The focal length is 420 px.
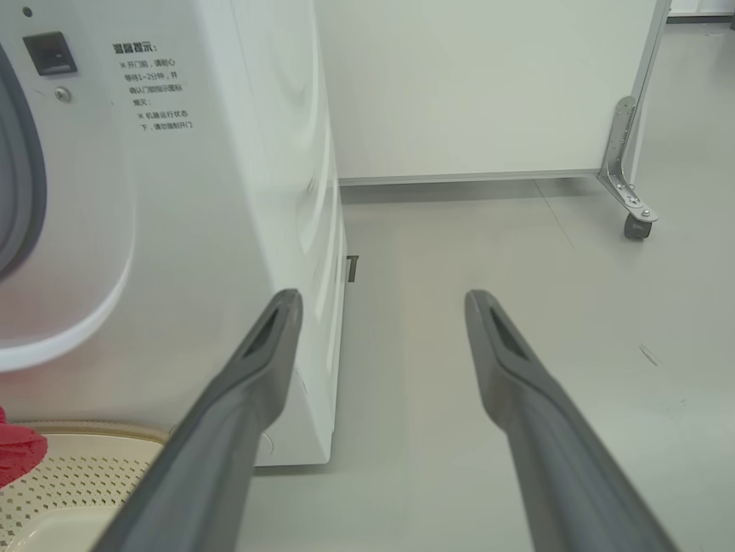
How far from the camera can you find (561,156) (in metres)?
0.92

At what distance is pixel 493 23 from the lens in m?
0.78

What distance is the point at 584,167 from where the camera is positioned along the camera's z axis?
3.088 ft

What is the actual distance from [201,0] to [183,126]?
0.07 meters

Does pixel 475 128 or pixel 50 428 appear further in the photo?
pixel 475 128

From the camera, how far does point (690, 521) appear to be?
43.0 centimetres

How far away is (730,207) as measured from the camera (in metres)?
0.93

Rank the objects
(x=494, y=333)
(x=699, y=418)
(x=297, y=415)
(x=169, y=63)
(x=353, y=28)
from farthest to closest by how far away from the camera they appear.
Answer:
(x=353, y=28) > (x=699, y=418) > (x=297, y=415) > (x=169, y=63) > (x=494, y=333)

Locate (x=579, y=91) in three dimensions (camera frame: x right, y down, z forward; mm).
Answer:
(425, -371, 841)

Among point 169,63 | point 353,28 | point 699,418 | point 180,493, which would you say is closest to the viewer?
point 180,493

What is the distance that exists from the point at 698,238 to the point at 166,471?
1.06m

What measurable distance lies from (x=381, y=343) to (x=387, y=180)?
1.424 feet

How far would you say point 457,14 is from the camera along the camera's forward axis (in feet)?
2.52

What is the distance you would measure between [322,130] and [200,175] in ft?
1.30

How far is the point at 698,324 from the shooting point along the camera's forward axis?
2.166ft

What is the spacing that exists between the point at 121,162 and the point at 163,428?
0.960ft

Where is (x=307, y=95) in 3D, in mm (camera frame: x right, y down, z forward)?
(-75, -222, 520)

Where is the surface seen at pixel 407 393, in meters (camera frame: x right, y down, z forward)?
(0.059, 0.173, 0.604)

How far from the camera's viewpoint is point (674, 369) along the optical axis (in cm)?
59.5

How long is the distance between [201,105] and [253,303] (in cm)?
15.0

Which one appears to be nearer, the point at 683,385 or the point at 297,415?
the point at 297,415

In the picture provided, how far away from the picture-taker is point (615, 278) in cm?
76.5

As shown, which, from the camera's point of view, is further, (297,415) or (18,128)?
(297,415)
